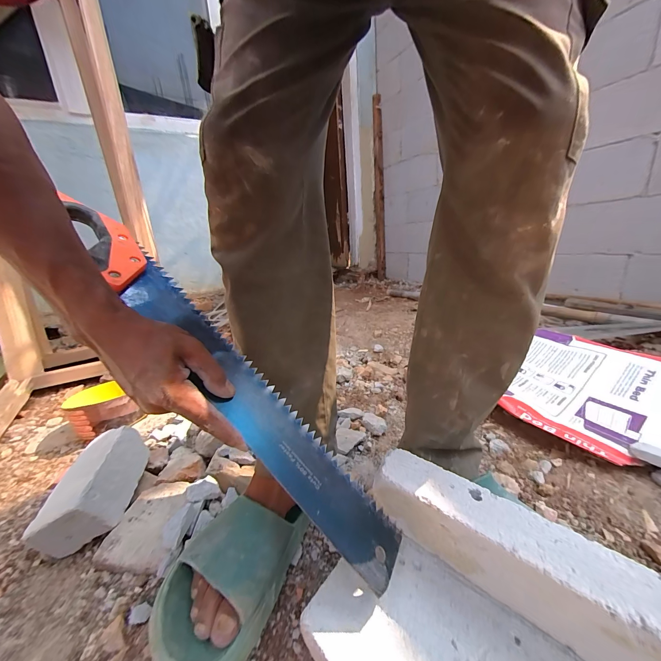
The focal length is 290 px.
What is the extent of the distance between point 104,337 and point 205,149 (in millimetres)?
214

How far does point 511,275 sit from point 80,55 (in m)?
1.710

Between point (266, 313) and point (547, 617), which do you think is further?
point (266, 313)

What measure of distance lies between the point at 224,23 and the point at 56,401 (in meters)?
1.098

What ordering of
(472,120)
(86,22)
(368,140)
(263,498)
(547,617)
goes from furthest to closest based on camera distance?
(368,140) → (86,22) → (263,498) → (472,120) → (547,617)

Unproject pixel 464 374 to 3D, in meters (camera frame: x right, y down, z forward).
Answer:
(0.163, 0.053, 0.357)

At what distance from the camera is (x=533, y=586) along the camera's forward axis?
0.224 meters

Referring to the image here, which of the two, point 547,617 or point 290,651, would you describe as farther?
point 290,651

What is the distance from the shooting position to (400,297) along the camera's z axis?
176.4cm

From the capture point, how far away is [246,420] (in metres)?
0.299

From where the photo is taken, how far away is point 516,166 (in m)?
0.257

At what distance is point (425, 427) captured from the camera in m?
0.401

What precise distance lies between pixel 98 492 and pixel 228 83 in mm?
585

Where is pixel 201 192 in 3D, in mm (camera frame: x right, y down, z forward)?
(-784, -841, 1777)

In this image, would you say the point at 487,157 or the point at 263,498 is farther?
the point at 263,498

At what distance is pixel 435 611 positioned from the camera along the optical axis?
0.260 m

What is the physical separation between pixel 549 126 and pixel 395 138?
215.1 centimetres

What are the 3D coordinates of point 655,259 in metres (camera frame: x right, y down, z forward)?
(1.178, -0.257, 1.058)

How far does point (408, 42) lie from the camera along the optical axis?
1.721 meters

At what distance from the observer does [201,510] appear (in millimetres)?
456

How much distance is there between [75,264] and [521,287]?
407mm

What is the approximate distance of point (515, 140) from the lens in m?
0.252

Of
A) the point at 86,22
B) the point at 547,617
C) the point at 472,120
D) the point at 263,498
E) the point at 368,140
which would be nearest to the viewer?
the point at 547,617
